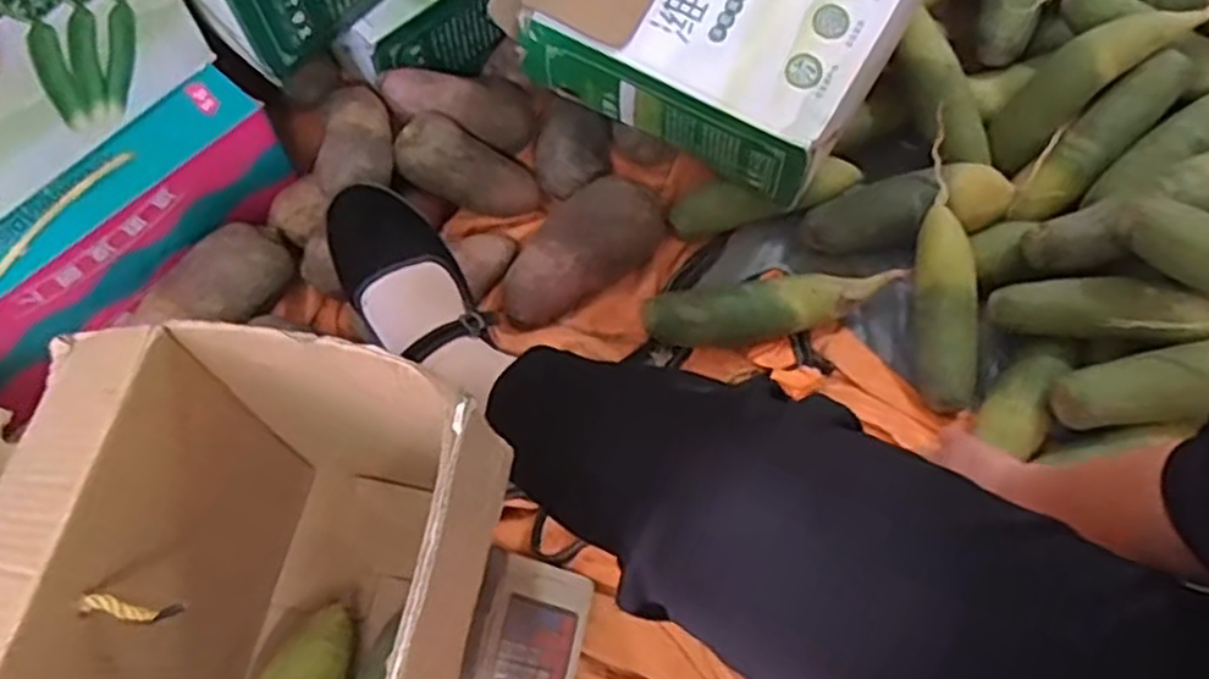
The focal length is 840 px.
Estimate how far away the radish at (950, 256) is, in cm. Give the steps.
Opposite edges: (942, 100), (942, 412)
Actual size ~ 27.6 cm
Size in the image = 412 - 100 = 312 px
Depth = focal length * actual size / size in the image = 840 * 27.6 / 312 = 74.3 cm
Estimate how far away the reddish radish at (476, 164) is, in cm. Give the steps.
Opposite edges: (403, 127), (530, 212)
Actual size ~ 13.8 cm
Size in the image = sqrt((530 - 403)**2 + (212 - 127)**2) = 153 px
Depth = focal length * actual size / size in the image = 840 * 13.8 / 153 = 75.8 cm
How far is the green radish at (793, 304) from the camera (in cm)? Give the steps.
Opposite edges: (643, 318), (907, 275)
Actual size ~ 23.7 cm
Size in the image = sqrt((907 - 643)**2 + (318 - 275)**2) = 267 px
Depth = focal length * actual size / size in the image = 840 * 23.7 / 267 = 74.6 cm
